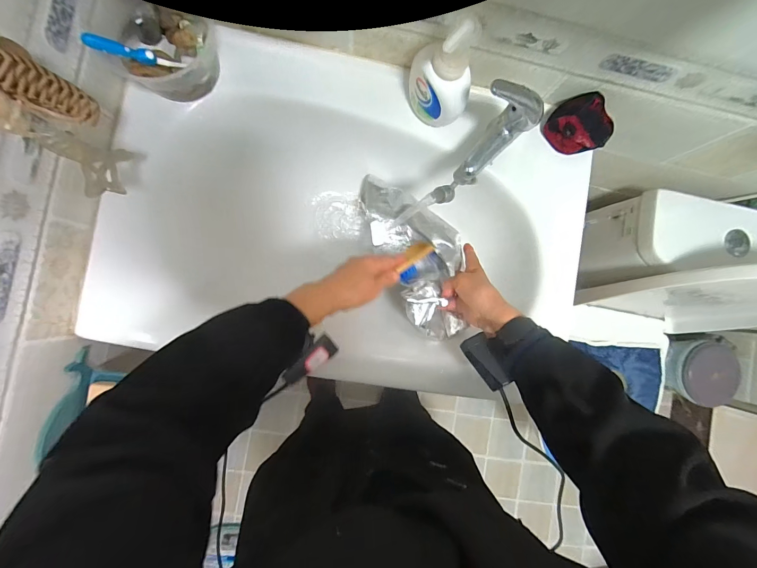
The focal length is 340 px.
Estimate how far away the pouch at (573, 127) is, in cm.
51.1
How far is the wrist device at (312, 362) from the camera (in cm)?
39.9
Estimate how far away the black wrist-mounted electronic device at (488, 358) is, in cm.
42.9
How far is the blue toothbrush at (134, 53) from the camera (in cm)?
41.5
